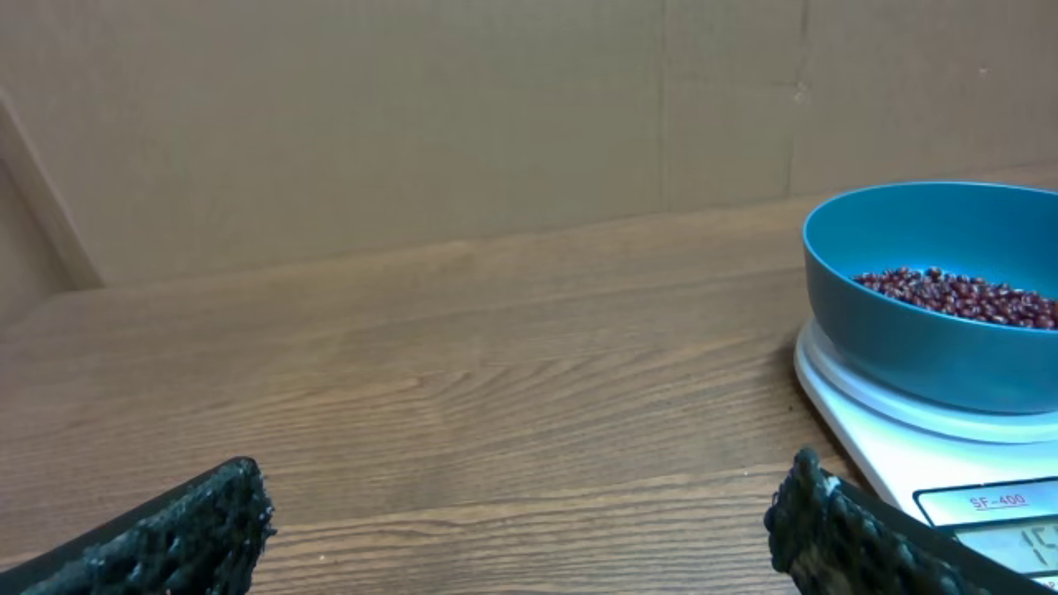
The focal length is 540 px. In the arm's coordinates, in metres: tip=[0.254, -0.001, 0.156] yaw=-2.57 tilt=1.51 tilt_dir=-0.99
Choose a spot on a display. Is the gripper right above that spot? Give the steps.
Display: at (1019, 544)
Spot straight below the gripper: below the picture
Offset right in the picture ≈ 0.192 m
Offset up in the picture ≈ 0.077 m
Picture right, in the arm's axes = (cos(yaw), sin(yaw)) = (cos(-2.57), sin(-2.57)) = (-0.841, -0.541)
Picture up, in the arm's axes = (-sin(yaw), cos(yaw)) = (0.541, -0.841)
Move = offset right · picture right + offset up · picture up = 0.192 · (-0.841, -0.541) + 0.077 · (0.541, -0.841) = (-0.120, -0.169) m
Target = tip + move = (0.254, -0.001) + (-0.120, -0.169) = (0.134, -0.170) m
Length of the move = √((-0.120)² + (-0.169)²) = 0.207 m
Lined up (within 0.02 m)? 0.207 ≥ 0.02, so no
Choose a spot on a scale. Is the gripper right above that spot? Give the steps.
Scale: at (956, 463)
Spot straight below the gripper: below the picture
Offset right in the picture ≈ 0.192 m
Offset up in the picture ≈ 0.118 m
Picture right, in the arm's axes = (cos(yaw), sin(yaw)) = (cos(-2.57), sin(-2.57)) = (-0.841, -0.541)
Picture up, in the arm's axes = (-sin(yaw), cos(yaw)) = (0.541, -0.841)
Move = offset right · picture right + offset up · picture up = 0.192 · (-0.841, -0.541) + 0.118 · (0.541, -0.841) = (-0.098, -0.203) m
Target = tip + move = (0.254, -0.001) + (-0.098, -0.203) = (0.156, -0.204) m
Length of the move = √((-0.098)² + (-0.203)²) = 0.225 m
Lined up (within 0.02 m)? 0.225 ≥ 0.02, so no
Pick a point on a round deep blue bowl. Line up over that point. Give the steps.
Round deep blue bowl: at (967, 228)
Spot straight below the gripper: below the picture
Offset right in the picture ≈ 0.272 m
Offset up in the picture ≈ 0.251 m
Picture right, in the arm's axes = (cos(yaw), sin(yaw)) = (cos(-2.57), sin(-2.57)) = (-0.841, -0.541)
Picture up, in the arm's axes = (-sin(yaw), cos(yaw)) = (0.541, -0.841)
Move = offset right · picture right + offset up · picture up = 0.272 · (-0.841, -0.541) + 0.251 · (0.541, -0.841) = (-0.093, -0.358) m
Target = tip + move = (0.254, -0.001) + (-0.093, -0.358) = (0.161, -0.359) m
Length of the move = √((-0.093)² + (-0.358)²) = 0.370 m
Lined up to begin with (within 0.02 m)? 0.370 ≥ 0.02, so no
